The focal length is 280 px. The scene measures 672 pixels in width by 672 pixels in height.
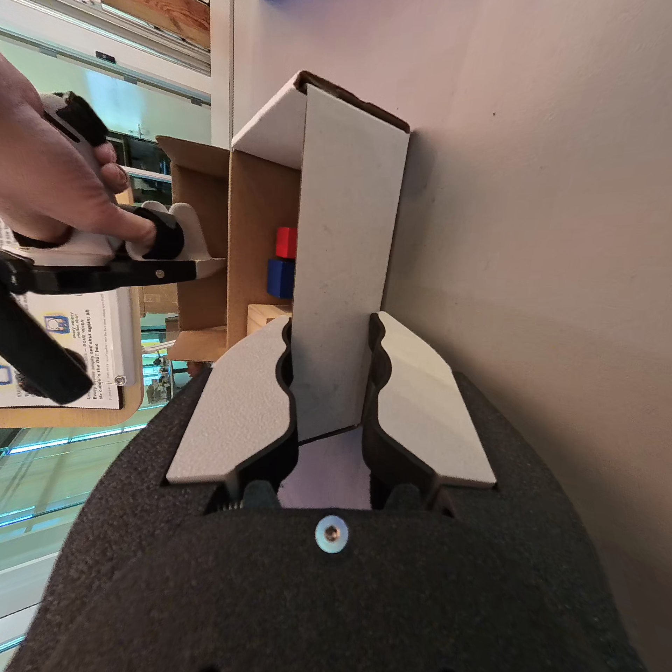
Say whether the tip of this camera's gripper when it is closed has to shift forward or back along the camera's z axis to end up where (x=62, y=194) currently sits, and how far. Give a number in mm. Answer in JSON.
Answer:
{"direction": "forward", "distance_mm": 22}

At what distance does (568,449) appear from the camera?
0.082 meters

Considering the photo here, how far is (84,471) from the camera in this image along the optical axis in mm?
3786

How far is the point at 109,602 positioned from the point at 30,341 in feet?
0.674

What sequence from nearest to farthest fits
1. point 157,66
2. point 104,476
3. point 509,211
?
point 104,476 < point 509,211 < point 157,66

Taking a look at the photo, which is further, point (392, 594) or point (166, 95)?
point (166, 95)

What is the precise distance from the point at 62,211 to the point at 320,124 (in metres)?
0.176

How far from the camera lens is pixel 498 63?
3.67 inches

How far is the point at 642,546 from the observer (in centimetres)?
7.0

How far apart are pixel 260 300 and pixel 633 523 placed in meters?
0.207

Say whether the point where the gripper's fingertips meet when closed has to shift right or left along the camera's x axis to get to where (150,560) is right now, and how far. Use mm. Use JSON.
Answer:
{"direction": "left", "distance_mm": 29}

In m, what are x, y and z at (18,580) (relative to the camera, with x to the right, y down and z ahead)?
(-2.473, 1.904, 2.193)

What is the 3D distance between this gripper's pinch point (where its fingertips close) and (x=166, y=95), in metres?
4.500

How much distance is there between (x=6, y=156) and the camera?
147 millimetres

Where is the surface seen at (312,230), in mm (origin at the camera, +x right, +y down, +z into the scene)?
(-9, -42, 111)

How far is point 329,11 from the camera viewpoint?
0.175 metres

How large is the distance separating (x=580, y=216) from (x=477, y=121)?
0.171ft

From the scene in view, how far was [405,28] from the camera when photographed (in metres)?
0.125

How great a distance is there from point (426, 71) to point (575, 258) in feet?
0.331

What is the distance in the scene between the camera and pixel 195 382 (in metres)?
0.086

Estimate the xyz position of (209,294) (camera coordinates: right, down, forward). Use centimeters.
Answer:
(-12.6, -4.1, 28.0)

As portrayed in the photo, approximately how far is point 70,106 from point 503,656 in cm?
31.2

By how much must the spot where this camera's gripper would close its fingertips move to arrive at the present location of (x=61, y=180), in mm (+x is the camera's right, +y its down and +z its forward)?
(-157, -81, 19)

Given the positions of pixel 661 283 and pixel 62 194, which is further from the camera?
pixel 62 194

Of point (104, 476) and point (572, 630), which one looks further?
point (104, 476)

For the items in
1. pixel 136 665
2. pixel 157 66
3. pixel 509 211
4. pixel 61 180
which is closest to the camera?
pixel 136 665

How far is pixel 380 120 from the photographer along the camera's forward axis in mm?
112
